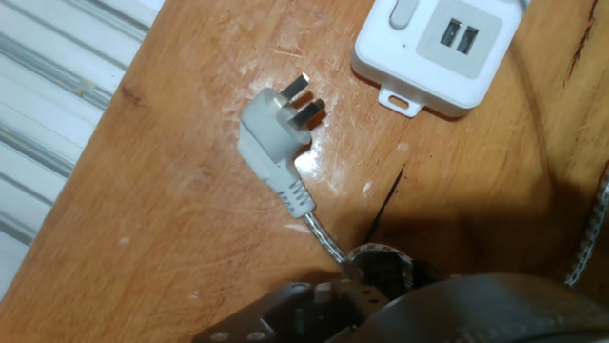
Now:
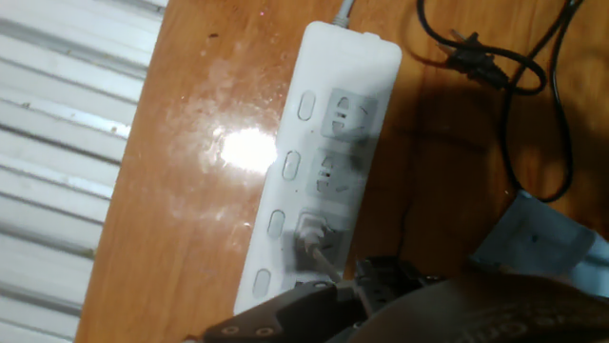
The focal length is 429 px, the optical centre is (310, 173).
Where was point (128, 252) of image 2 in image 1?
out of view
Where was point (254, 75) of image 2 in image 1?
out of view
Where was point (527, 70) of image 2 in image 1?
out of view
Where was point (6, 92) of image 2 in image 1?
out of view
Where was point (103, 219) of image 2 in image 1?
out of view
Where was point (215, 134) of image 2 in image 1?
out of view
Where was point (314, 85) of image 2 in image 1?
out of view
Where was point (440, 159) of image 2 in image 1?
out of view
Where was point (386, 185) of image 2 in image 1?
out of view
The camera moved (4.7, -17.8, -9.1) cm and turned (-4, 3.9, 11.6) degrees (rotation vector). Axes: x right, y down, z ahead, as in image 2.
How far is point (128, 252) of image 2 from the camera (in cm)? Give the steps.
In image 1: out of view, so can't triangulate
Depth ≈ 32.6 cm
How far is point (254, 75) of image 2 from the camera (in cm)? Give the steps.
In image 1: out of view, so can't triangulate
Depth ≈ 32.4 cm
